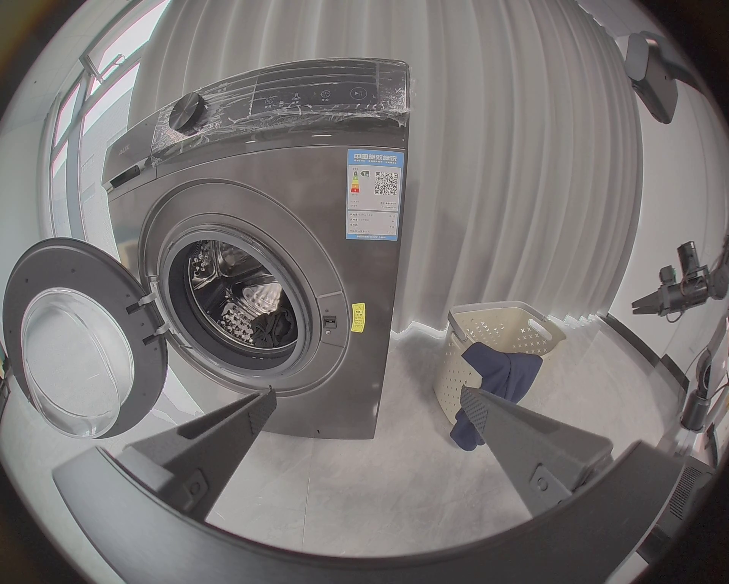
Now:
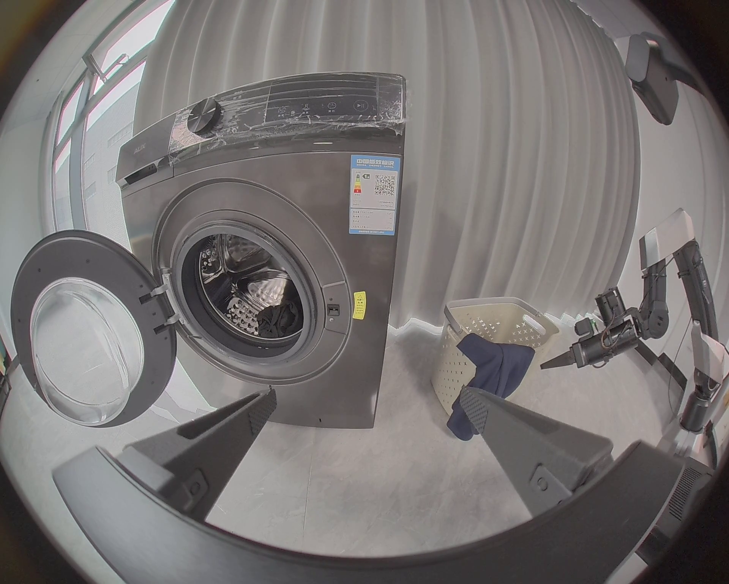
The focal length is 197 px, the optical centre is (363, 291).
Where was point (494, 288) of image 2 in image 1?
[497, 291]
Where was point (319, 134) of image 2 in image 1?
[314, 125]
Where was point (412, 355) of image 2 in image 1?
[413, 360]
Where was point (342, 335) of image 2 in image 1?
[339, 349]
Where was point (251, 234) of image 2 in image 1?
[238, 240]
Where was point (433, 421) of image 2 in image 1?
[436, 431]
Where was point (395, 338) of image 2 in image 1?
[396, 343]
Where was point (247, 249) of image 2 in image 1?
[241, 253]
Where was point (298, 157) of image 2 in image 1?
[288, 153]
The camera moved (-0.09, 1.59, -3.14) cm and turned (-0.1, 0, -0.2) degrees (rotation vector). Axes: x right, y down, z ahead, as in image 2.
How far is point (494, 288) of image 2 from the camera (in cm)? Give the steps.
Match in image 1: (497, 291)
Lens distortion: too large to triangulate
Estimated depth ≈ 98.7 cm
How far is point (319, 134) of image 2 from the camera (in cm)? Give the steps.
Match in image 1: (314, 125)
Lens distortion: too large to triangulate
Estimated depth ≈ 21.4 cm
